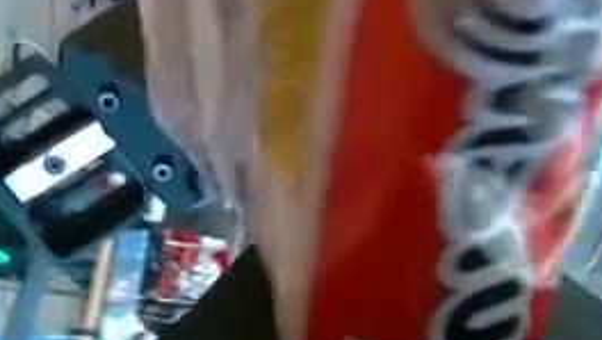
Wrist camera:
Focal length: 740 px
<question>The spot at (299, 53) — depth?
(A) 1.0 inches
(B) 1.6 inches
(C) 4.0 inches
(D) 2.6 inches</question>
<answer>D</answer>
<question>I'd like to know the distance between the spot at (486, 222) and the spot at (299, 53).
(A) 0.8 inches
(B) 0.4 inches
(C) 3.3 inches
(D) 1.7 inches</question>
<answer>A</answer>
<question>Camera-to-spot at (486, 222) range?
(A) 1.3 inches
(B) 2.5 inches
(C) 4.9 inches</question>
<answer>B</answer>
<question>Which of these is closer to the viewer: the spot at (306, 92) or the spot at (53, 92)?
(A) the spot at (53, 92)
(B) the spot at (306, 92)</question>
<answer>B</answer>
